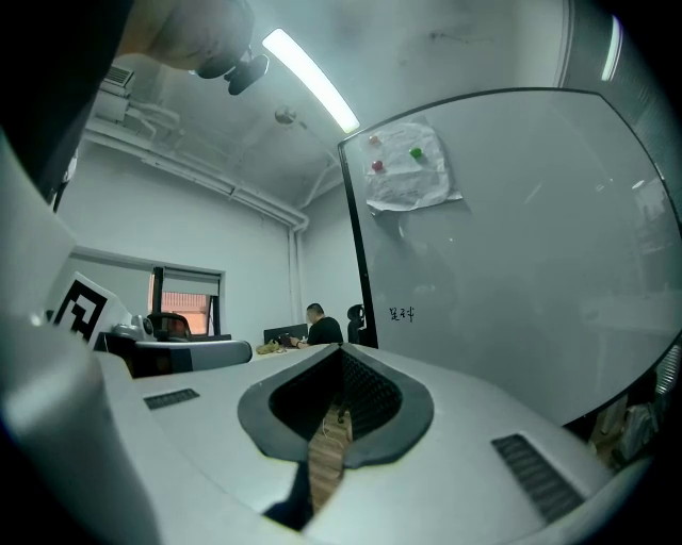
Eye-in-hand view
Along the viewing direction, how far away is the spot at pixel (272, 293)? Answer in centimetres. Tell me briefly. Measured from the camera, the spot at pixel (272, 293) is 239 centimetres away.
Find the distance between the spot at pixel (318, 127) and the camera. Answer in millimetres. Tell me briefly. Along the camera's viewing axis, the spot at pixel (318, 127) is 1838 millimetres out.
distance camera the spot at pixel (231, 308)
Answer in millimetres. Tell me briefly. The camera sees the spot at pixel (231, 308) at a depth of 1829 millimetres.
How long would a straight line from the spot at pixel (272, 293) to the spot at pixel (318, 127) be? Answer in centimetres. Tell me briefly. distance from the spot at pixel (272, 293) to the spot at pixel (318, 127) is roughly 258 centimetres
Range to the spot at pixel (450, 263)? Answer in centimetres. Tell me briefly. The depth of the spot at pixel (450, 263) is 27 centimetres.
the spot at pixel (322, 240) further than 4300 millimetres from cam no
